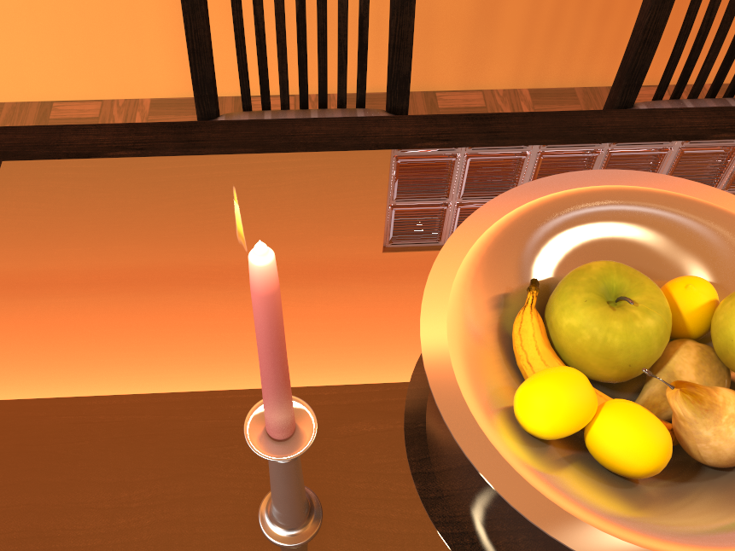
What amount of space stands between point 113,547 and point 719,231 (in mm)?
505

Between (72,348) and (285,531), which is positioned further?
(72,348)

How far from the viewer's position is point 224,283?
634 millimetres

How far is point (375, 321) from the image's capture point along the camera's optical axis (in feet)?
2.02

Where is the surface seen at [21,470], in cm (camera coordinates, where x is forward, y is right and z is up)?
(53, -24, -14)

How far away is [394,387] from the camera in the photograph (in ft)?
1.90

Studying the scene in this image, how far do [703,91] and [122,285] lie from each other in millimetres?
1527

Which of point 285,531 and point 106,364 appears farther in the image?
point 106,364

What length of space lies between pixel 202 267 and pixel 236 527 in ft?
0.75

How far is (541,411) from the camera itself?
0.47 m

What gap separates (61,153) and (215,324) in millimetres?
259

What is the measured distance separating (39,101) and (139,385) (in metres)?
1.28

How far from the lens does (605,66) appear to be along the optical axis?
1.69 m

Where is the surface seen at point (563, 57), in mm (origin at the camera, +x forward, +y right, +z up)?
(1661, 425, 473)

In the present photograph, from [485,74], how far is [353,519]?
134 cm

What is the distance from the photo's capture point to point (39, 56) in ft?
5.07

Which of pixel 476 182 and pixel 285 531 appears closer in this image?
pixel 285 531

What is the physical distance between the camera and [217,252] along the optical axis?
2.15ft

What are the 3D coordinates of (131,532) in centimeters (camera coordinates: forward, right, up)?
(50, -16, -17)

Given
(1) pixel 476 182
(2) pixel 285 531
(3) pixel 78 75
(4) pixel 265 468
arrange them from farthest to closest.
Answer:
(3) pixel 78 75 > (1) pixel 476 182 > (4) pixel 265 468 > (2) pixel 285 531

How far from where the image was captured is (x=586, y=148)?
753 millimetres

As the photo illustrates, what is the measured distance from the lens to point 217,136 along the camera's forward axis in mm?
744

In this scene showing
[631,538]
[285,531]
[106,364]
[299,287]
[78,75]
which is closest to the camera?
[631,538]
